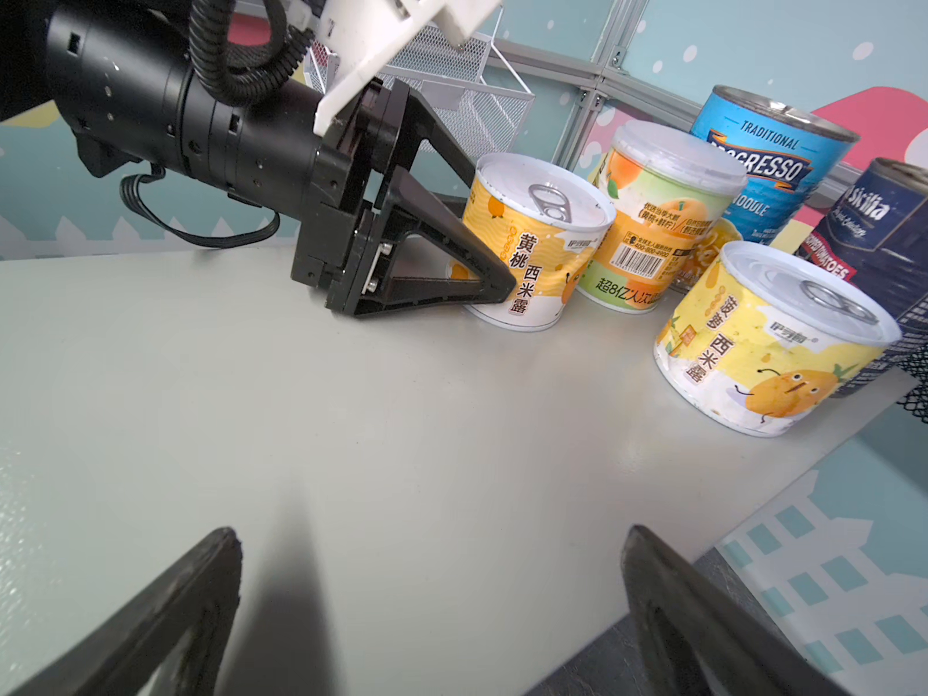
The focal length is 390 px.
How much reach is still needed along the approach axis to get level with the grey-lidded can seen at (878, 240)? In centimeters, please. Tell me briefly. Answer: The axial distance from the jaws to the grey-lidded can seen at (878, 240) is 12.8 centimeters.
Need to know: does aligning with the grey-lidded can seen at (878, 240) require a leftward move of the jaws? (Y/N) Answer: N
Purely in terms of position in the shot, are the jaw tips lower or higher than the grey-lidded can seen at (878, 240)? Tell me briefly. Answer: In the shot, the jaw tips appear lower than the grey-lidded can seen at (878, 240).
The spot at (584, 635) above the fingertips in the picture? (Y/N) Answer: N.
